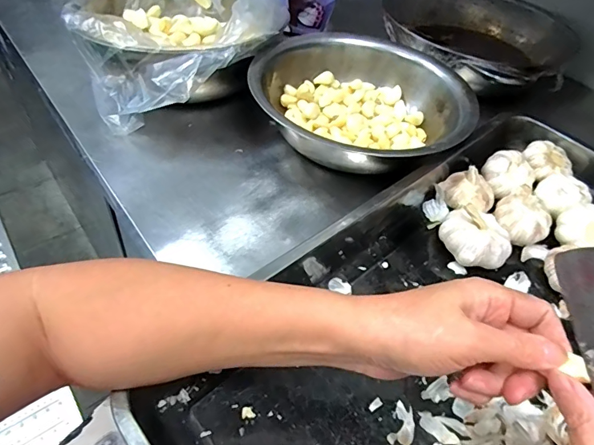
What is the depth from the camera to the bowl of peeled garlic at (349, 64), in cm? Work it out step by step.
Opposite edges: (247, 85), (477, 124)
True span across the view ≈ 30.7 cm
Apparent span = √((477 − 247)² + (124 − 85)²) = 233 px
Focal length ≈ 430 px
Depth = focal length × true span / apparent span = 430 × 30.7 / 233 = 56.7 cm
